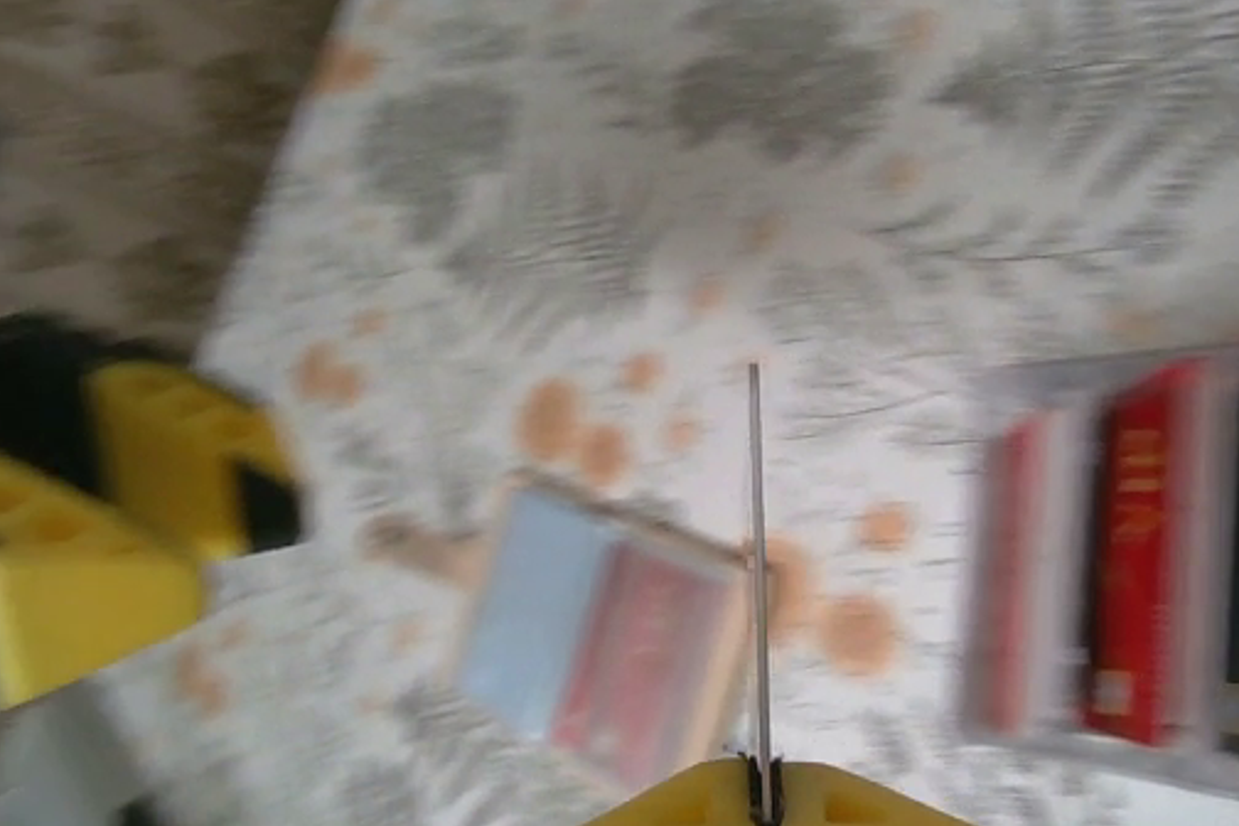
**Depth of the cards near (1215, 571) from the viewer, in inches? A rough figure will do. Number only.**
8

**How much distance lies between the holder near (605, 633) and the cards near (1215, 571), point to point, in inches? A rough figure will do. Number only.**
9

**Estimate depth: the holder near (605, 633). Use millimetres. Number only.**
383

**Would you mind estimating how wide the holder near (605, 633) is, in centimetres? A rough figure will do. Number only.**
10

